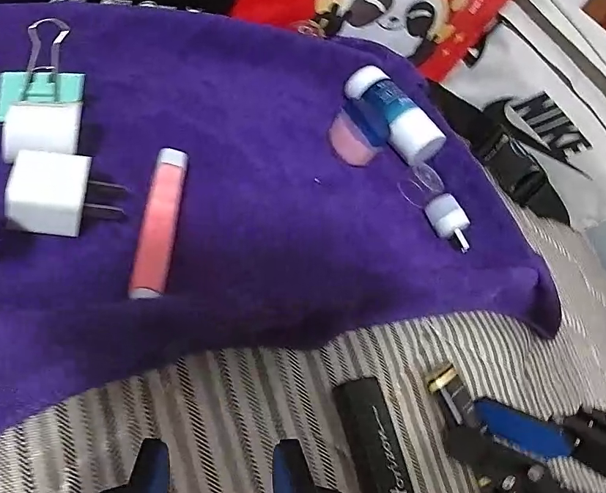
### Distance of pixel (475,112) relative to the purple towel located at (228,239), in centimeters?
34.5 cm

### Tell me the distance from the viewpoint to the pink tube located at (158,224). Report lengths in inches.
6.6 in

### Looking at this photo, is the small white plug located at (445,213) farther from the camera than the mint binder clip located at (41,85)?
yes

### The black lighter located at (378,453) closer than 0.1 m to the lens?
no

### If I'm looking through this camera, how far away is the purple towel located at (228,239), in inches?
7.9 in

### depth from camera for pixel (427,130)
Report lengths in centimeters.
30.3 cm

